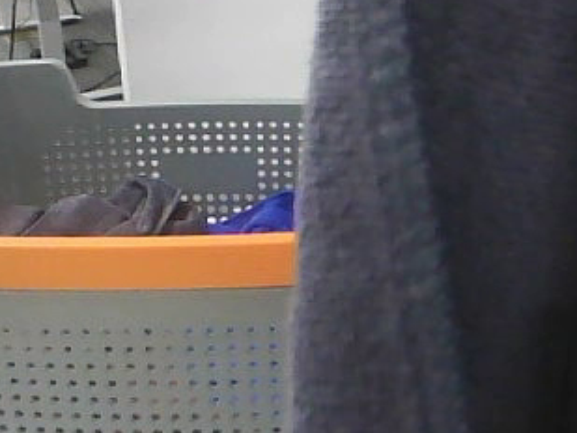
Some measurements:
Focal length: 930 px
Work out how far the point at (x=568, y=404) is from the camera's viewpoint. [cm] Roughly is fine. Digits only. 12
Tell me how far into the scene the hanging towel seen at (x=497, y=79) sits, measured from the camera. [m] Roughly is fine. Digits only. 0.10
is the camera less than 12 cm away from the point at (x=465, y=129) yes
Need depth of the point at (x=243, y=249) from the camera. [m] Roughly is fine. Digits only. 0.42
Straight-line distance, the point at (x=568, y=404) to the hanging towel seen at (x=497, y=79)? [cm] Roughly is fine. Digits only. 5
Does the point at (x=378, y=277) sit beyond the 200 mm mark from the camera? no
